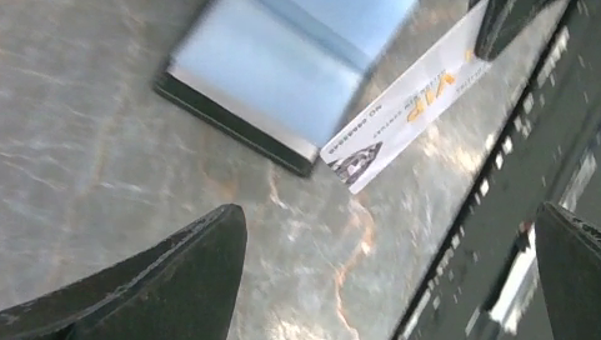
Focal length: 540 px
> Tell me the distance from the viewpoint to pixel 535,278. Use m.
0.354 m
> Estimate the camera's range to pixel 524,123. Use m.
0.352 m
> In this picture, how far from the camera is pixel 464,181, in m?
0.349 m
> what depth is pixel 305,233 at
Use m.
0.338 m
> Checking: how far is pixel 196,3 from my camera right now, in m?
0.325 m
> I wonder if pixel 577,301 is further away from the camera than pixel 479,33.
No
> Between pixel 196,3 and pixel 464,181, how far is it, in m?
0.200 m
